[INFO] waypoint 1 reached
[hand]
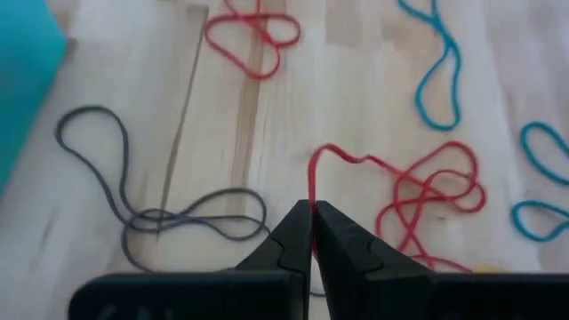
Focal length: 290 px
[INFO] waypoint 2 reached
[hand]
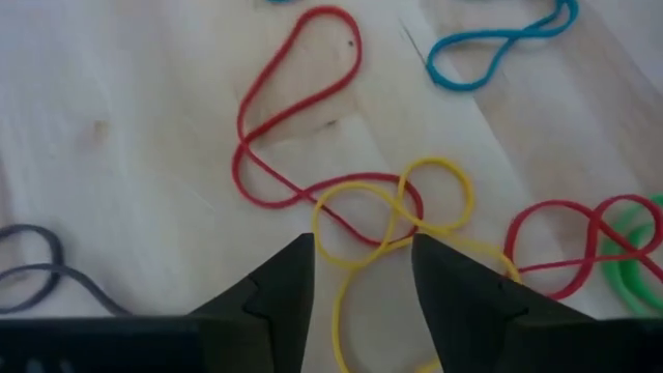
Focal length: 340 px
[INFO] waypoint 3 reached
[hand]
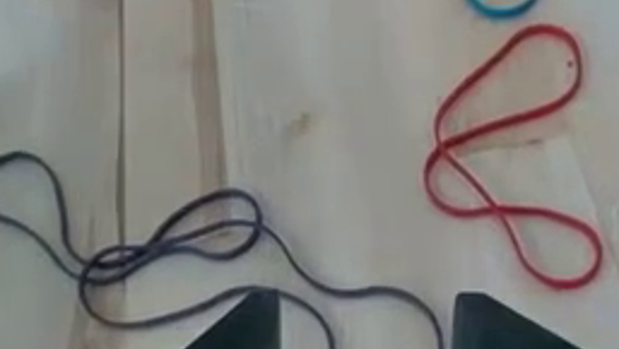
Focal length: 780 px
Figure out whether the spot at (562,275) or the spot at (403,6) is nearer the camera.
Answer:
The spot at (562,275)
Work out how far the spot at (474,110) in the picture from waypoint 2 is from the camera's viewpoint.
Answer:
Approx. 13.6 cm
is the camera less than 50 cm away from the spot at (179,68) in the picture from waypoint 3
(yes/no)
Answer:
Yes
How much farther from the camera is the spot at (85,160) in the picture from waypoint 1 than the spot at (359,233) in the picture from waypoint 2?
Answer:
4.0 cm
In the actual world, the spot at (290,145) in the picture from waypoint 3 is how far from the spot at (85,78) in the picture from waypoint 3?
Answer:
Approx. 10.9 cm
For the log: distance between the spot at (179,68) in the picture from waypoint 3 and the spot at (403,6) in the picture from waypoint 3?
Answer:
Approx. 10.2 cm
